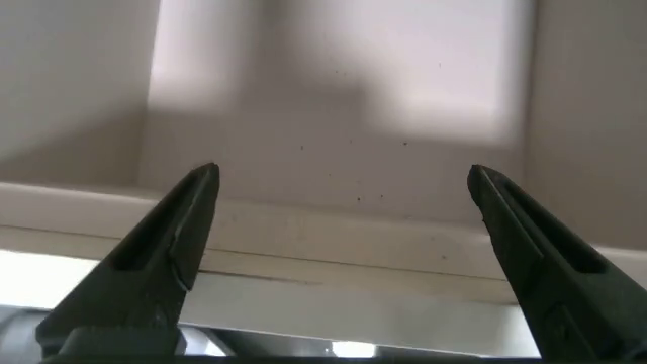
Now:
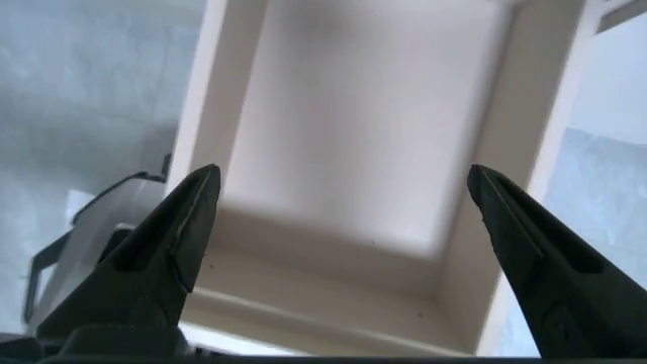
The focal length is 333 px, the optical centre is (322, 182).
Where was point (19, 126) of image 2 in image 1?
out of view
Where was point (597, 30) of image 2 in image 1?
out of view
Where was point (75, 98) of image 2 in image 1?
out of view
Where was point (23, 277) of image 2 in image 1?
out of view
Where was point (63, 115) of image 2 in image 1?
out of view
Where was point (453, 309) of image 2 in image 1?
out of view
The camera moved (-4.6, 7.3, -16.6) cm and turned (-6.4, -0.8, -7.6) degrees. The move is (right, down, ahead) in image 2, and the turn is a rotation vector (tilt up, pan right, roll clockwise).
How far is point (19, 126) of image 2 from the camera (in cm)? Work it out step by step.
In image 1: out of view, so can't triangulate
Depth: about 83.2 cm
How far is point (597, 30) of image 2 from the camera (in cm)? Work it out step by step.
In image 1: out of view, so can't triangulate
Depth: about 28.3 cm
